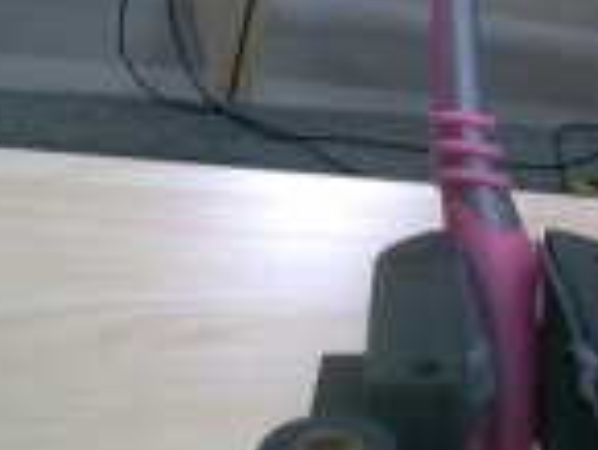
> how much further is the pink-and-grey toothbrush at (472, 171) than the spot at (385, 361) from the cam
about 24mm
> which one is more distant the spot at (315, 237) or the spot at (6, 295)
the spot at (315, 237)
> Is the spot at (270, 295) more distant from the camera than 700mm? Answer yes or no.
no
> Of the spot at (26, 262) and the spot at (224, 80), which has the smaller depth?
the spot at (26, 262)
